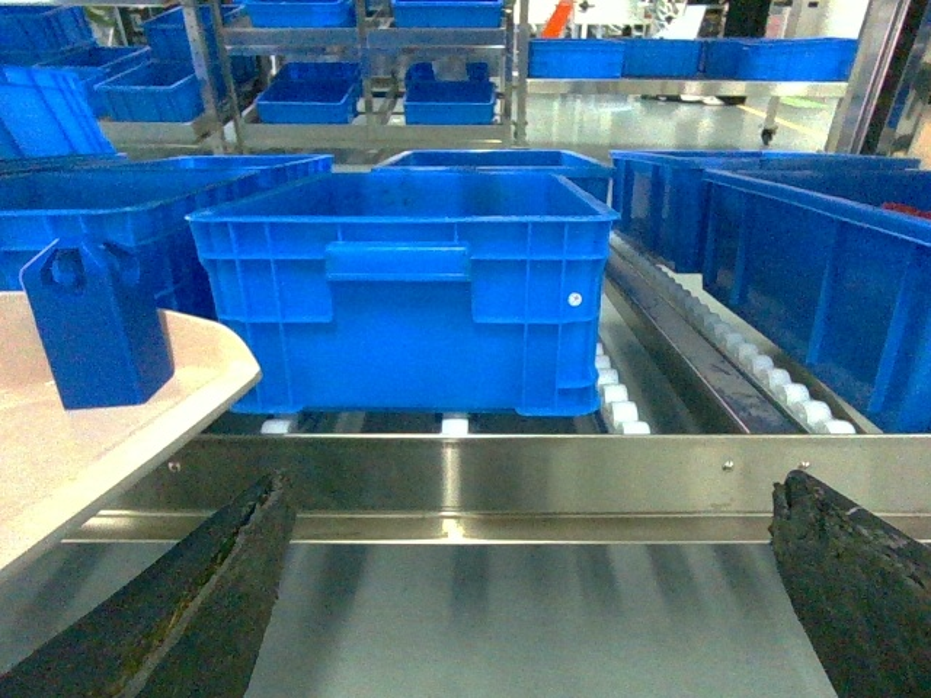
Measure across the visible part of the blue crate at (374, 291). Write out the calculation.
Real size ≈ 29.6 cm
Endpoints: (213, 290), (600, 294)
Size in the image = √((600 - 213)² + (294 - 290)²) = 387 px
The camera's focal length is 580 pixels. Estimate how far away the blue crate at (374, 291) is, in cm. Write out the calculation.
Depth = focal length × real size / size in the image = 580 × 29.6 / 387 = 44.4 cm
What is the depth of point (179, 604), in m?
0.069
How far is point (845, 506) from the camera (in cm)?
8.8
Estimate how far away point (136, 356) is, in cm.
29.7
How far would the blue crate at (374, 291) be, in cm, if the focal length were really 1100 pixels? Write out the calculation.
Depth = focal length × real size / size in the image = 1100 × 29.6 / 387 = 84.1 cm
